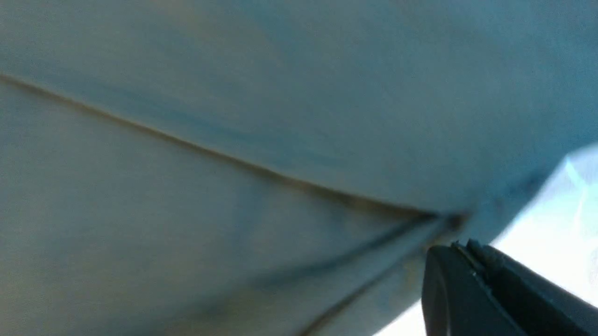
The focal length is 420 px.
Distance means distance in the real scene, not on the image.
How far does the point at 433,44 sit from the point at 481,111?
0.045 metres

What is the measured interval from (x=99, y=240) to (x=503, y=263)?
13.5 cm

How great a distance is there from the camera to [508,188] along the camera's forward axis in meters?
0.230

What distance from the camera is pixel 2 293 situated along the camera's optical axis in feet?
0.482

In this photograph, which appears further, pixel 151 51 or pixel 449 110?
pixel 449 110

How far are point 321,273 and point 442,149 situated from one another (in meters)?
0.086

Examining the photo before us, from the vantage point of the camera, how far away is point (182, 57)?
16.3cm

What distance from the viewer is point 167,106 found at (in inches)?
6.39

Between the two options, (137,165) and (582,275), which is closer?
(137,165)

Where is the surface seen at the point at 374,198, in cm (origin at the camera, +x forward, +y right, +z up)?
(20.0, 3.5, -1.2)

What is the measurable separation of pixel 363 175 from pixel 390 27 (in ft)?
0.229

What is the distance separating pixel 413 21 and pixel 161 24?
11.4 cm

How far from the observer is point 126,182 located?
0.523 ft

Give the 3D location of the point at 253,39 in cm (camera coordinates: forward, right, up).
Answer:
(17.3, -1.9, 5.5)

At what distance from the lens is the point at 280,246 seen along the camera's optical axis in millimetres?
182

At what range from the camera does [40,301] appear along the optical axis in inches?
5.98

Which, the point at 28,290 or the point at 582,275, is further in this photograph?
the point at 582,275

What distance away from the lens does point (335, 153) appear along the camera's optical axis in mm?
190

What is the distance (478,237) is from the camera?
225 millimetres

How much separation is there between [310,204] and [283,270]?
31mm

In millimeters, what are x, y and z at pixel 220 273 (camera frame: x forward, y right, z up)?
(175, -33, -42)
